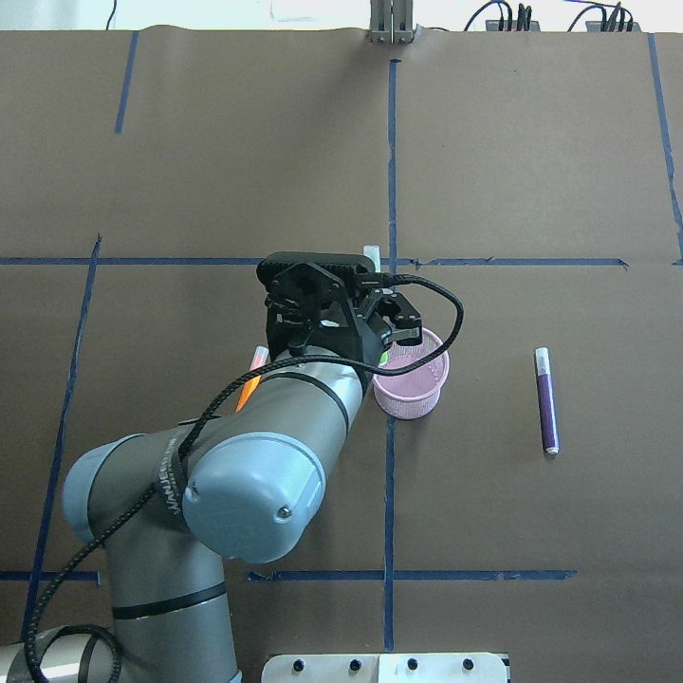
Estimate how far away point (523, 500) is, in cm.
78.6
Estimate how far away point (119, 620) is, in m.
0.433
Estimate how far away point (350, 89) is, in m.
0.998
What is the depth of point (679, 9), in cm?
119.9
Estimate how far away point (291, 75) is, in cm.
101.0
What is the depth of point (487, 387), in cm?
83.4
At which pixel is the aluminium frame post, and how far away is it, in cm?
(391, 22), 99.2 cm
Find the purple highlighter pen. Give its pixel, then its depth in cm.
(543, 356), 85.1 cm
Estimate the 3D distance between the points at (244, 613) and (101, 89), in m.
0.776
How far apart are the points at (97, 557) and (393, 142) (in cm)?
66.6
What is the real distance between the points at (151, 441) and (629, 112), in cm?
84.2
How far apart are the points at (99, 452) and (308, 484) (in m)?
0.168
